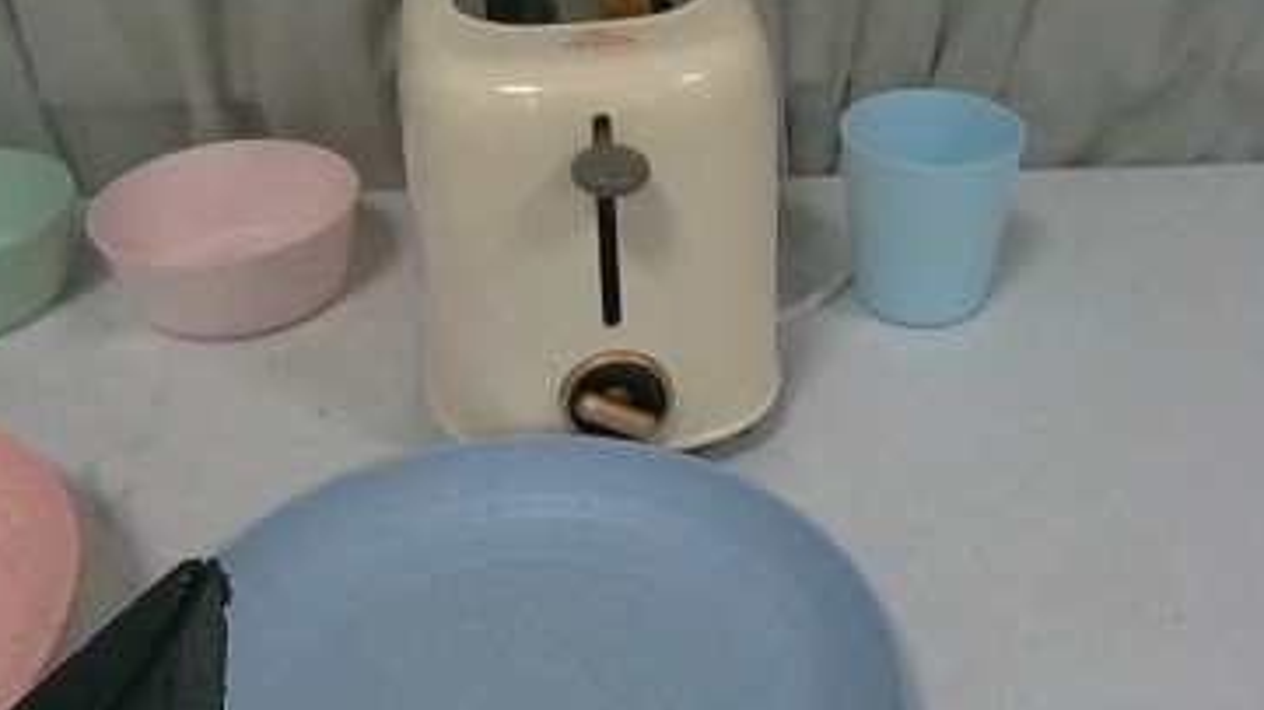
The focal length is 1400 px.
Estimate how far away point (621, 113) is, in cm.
45.2
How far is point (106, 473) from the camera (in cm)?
52.1
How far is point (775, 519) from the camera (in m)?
0.46
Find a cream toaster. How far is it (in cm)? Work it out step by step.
Position in the image: (593, 152)
Edge pixels: (407, 169), (779, 169)
Apparent span = 779 − 407 = 372 px
True span ≈ 12.7 cm
Depth = focal length × true span / apparent span = 1400 × 12.7 / 372 = 47.8 cm
